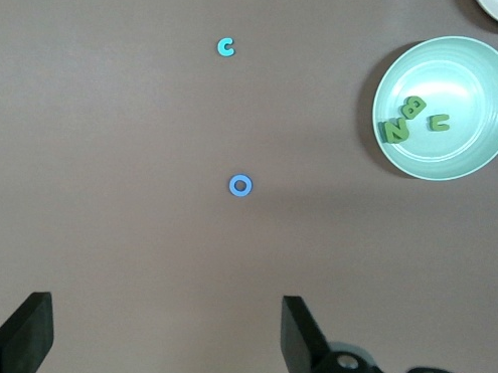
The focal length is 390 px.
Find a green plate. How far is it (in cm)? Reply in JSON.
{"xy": [443, 98], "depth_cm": 55.1}
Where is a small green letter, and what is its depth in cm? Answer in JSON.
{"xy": [413, 107], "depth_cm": 54.8}
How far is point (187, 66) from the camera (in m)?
0.563
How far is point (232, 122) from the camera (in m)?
0.574
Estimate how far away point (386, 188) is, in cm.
58.1
